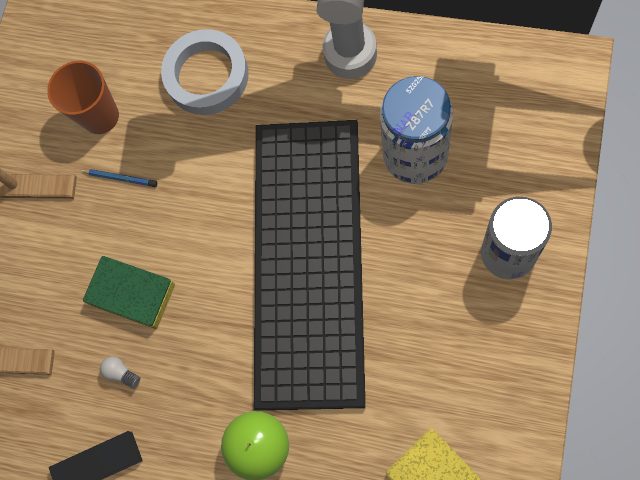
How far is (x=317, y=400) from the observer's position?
1.003m

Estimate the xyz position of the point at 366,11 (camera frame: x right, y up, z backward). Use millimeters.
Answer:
(62, 302, -1147)

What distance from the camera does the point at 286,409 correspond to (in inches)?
39.71

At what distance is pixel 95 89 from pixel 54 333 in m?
0.317

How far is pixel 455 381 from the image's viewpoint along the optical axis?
1007 millimetres

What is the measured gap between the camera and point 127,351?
1056mm

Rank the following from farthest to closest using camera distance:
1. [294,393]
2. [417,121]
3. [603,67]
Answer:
[603,67]
[294,393]
[417,121]

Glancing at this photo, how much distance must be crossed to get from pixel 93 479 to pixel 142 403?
3.99 inches

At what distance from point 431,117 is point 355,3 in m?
0.152

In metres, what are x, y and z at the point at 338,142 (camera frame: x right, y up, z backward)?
(0.023, 0.122, -1.083)

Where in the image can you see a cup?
(80, 93)

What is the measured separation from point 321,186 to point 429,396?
286 mm

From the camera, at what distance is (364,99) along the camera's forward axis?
1113mm

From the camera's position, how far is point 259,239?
1.062 m

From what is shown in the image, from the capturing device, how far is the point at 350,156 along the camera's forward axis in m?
1.076

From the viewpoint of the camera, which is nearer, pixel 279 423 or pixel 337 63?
pixel 279 423

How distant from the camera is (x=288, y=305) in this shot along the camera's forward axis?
3.401 feet

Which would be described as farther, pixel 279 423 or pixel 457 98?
pixel 457 98
